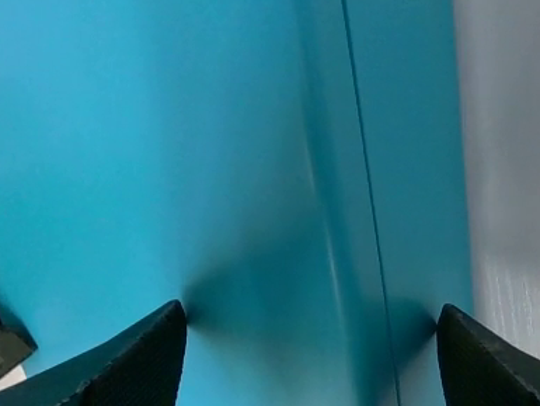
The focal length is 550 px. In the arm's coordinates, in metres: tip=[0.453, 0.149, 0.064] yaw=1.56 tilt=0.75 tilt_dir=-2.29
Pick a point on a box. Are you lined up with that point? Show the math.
Box: pixel (192, 153)
Spot straight below the gripper: (310, 317)
Error right in the picture ≈ -0.016 m
Error up in the picture ≈ 0.048 m
Picture right, in the arm's axes = (cos(yaw), sin(yaw)) = (cos(1.56), sin(1.56)) = (0.011, 1.000)
Picture up, in the arm's axes = (-sin(yaw), cos(yaw)) = (-1.000, 0.011)
Move = error right × picture right + error up × picture up = -0.016 × (0.011, 1.000) + 0.048 × (-1.000, 0.011) = (-0.048, -0.015) m
Goal = tip + move = (0.453, 0.149) + (-0.048, -0.015) = (0.405, 0.134) m
Distance to move = √((-0.048)² + (-0.015)²) = 0.050 m
Lined up (within 0.02 m)? 0.050 ≥ 0.02, so no
